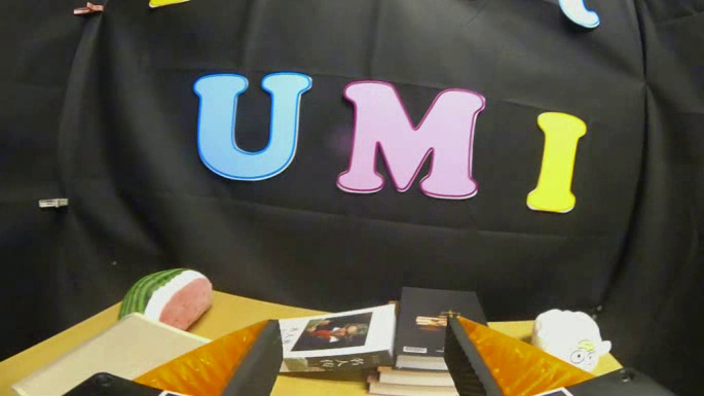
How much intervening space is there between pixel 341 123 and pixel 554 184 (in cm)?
63.7

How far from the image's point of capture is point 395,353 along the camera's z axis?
1.527 feet

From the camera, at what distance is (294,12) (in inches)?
32.50

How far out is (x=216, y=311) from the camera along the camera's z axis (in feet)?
2.500

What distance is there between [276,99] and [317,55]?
17.8 centimetres

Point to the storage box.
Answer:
(110,356)

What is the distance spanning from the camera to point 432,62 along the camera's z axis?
2.711ft

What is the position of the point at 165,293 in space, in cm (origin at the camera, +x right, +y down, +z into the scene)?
(-38.0, 22.4, 58.7)

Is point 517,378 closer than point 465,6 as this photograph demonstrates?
Yes

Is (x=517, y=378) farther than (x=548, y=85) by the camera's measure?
No

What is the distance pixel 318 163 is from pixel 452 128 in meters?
0.372

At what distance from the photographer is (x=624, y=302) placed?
2.684 ft

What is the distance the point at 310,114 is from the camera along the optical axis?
865 mm

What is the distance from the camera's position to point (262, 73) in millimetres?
858

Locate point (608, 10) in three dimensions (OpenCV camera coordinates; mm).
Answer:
(924, -776, 762)

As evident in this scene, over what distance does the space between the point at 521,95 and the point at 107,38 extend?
1419 millimetres

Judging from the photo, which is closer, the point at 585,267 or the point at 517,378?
the point at 517,378

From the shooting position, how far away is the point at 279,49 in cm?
84.5
